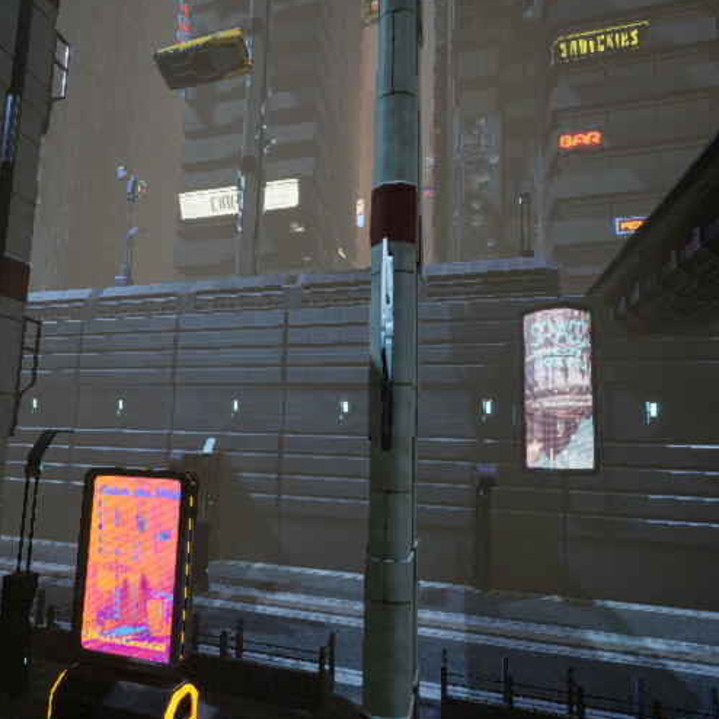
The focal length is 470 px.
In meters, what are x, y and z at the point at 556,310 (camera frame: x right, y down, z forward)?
(8.04, -1.94, 20.10)

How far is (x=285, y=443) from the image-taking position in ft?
69.8

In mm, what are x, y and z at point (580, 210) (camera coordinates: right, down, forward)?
(13507, -9127, 30730)

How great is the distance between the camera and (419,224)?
980cm

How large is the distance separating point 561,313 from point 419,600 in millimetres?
12718

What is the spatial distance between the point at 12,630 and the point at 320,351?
1523 centimetres

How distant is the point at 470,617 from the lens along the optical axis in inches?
597

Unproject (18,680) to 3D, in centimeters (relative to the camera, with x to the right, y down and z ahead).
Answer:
(-717, 673, 882)

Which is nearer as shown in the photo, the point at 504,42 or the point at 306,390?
the point at 306,390

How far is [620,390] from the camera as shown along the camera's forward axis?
19.2 m

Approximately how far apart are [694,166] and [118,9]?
6863 centimetres

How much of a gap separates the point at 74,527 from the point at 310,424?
45.9ft

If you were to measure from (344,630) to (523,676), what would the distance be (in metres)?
4.96

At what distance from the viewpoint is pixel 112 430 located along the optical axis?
23.3 meters

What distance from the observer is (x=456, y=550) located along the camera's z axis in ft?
63.0

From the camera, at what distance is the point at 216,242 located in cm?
3755

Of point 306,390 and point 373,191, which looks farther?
point 306,390

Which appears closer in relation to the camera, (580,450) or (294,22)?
(580,450)

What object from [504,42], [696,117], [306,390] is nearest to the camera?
[306,390]

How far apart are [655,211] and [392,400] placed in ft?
34.5

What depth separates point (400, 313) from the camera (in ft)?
27.0

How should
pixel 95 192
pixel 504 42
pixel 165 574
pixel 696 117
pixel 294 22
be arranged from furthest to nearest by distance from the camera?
pixel 95 192 > pixel 294 22 > pixel 504 42 > pixel 696 117 > pixel 165 574

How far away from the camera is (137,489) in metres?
22.3
